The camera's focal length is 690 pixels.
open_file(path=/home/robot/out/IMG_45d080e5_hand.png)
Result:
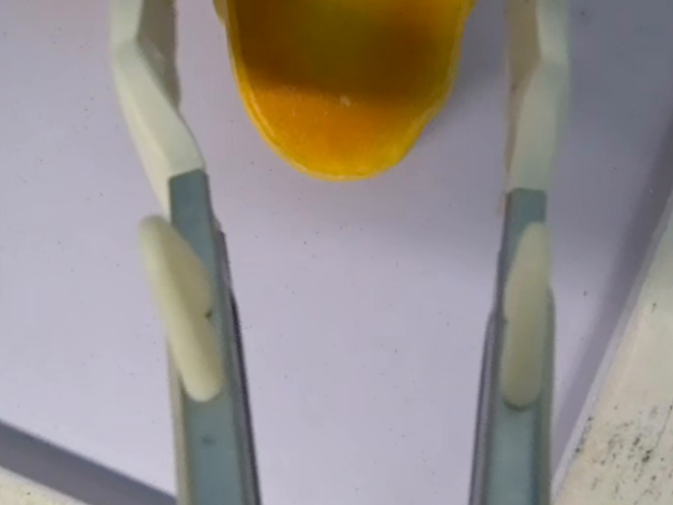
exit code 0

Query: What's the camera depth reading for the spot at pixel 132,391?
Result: 22.3 cm
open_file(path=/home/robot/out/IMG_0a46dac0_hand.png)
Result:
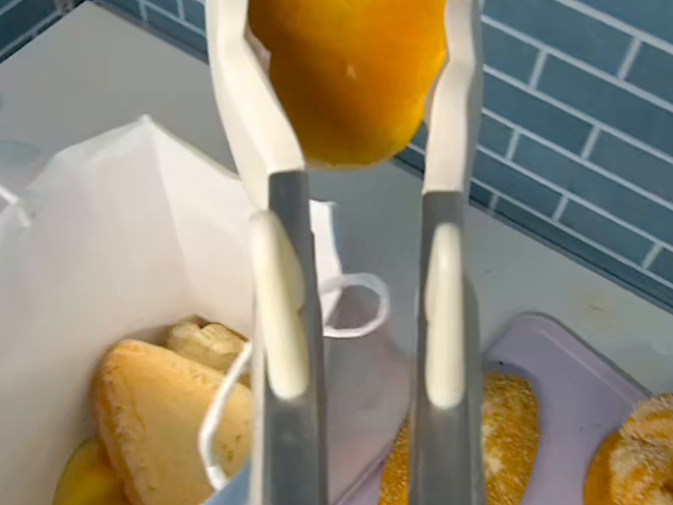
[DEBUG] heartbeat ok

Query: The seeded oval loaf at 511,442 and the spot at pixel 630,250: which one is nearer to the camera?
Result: The seeded oval loaf at 511,442
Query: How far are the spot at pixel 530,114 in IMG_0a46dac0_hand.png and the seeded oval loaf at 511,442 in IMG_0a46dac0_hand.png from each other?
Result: 26.3 cm
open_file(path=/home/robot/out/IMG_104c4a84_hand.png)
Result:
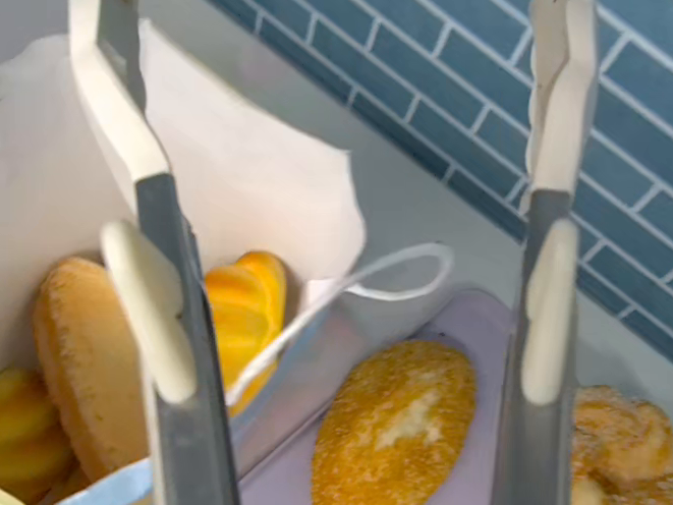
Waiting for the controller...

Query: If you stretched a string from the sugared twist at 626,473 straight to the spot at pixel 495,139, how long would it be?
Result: 29.0 cm
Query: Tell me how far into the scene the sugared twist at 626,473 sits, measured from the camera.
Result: 50.7 cm
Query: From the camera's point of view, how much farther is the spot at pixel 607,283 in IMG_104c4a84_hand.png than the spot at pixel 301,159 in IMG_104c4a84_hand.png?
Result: 32.8 cm
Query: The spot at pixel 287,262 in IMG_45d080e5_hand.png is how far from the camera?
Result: 22.2 cm
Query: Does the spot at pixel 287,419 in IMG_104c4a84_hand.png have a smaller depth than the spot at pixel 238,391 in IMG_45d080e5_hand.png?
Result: No
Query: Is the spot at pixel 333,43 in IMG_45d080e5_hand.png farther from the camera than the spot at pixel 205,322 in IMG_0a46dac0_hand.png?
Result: No
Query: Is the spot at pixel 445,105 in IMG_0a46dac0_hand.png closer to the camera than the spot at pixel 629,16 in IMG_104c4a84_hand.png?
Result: Yes
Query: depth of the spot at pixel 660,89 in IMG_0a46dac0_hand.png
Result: 51.6 cm
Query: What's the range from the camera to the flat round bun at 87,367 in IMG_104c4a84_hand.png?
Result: 37.9 cm
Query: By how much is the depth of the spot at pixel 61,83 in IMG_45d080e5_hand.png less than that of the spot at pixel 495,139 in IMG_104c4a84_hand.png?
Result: 40.5 cm
